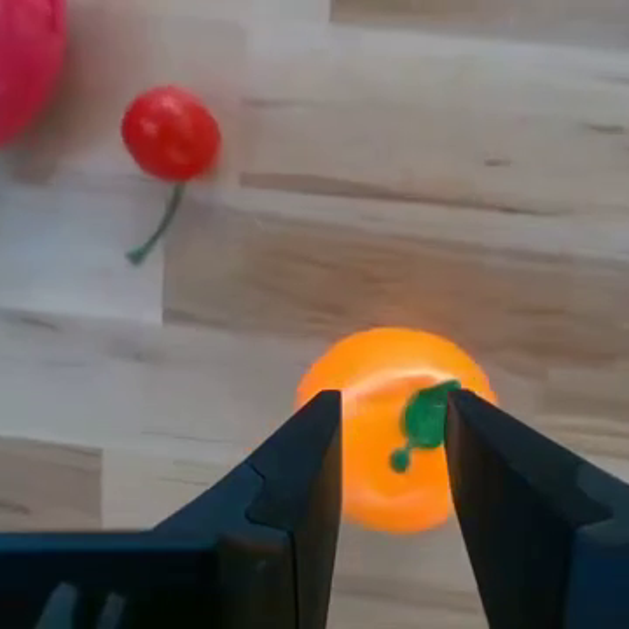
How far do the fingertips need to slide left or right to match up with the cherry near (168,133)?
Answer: My estimate is 57 mm to the left.
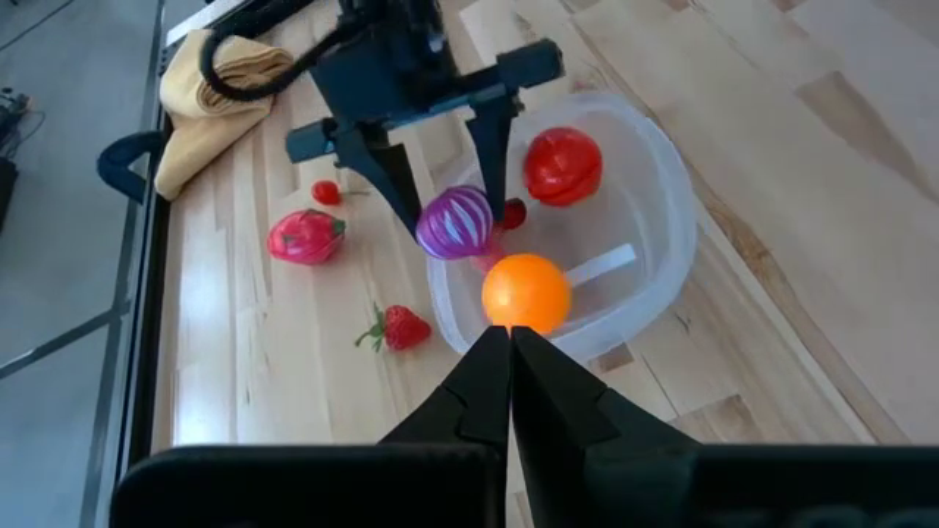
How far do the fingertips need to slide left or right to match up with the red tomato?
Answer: My estimate is 48 mm to the right.
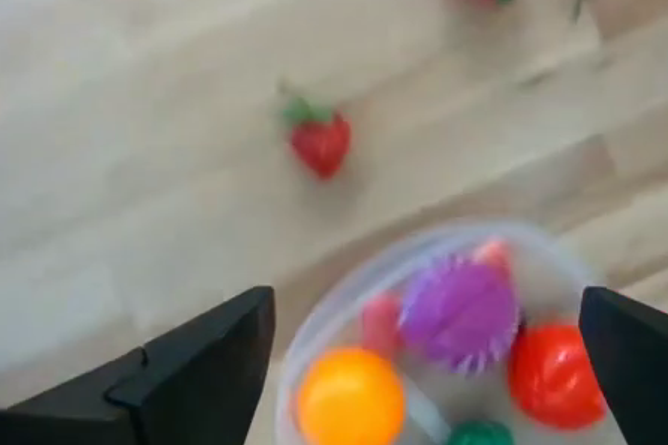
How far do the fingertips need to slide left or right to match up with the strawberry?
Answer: My estimate is 48 mm to the left.
